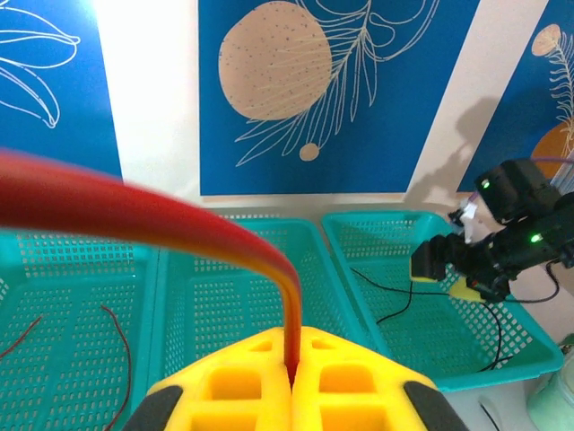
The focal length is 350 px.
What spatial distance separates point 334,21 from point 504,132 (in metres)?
0.426

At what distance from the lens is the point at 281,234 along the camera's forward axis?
63.9 cm

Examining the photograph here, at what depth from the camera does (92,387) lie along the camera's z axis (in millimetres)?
457

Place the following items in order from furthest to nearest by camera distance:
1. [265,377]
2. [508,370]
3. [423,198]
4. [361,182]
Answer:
[423,198] → [361,182] → [508,370] → [265,377]

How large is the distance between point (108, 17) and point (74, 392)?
479 mm

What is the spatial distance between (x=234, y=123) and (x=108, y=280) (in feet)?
1.116

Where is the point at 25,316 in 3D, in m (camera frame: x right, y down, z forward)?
(-0.394, 0.153, 0.525)

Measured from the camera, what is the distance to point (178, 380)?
6.7 centimetres

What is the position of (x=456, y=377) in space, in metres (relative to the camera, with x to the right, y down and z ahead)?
(0.205, 0.198, 0.425)

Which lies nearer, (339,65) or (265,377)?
(265,377)

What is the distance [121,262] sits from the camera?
1.982ft

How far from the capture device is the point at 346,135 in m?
0.619

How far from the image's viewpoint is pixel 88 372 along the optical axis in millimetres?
472

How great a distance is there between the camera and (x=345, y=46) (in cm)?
52.7

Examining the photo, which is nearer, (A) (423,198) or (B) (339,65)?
(B) (339,65)

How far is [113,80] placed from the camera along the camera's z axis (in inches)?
19.03

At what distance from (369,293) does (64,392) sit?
49.3 cm

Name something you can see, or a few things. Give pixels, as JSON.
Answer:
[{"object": "red cable", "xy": [179, 224]}]
